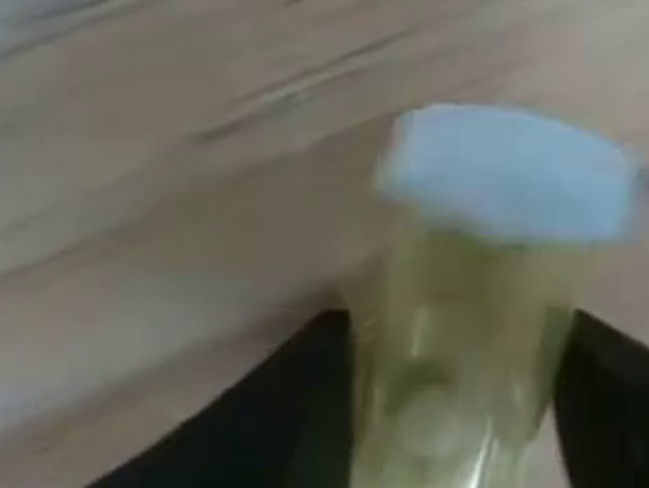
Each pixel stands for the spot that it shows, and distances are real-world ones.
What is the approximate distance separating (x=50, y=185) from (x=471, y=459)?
59 mm

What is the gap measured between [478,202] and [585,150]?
0.054ft

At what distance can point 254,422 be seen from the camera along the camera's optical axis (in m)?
0.075

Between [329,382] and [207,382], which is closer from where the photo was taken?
[329,382]

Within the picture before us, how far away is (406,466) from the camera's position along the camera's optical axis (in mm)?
100

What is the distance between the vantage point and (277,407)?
7.7 centimetres

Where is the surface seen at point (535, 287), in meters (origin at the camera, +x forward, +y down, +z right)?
(0.095, 0.005, 0.025)

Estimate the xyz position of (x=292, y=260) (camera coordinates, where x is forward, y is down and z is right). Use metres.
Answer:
(0.103, 0.002, -0.004)

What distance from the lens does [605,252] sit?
110 millimetres

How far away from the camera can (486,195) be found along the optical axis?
0.300 ft

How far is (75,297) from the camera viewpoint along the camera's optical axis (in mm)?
99

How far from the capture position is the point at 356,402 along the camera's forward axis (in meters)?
0.102

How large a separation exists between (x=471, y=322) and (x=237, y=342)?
31 millimetres

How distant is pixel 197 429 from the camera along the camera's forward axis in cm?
7.4

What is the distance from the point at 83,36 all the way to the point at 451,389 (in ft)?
0.191
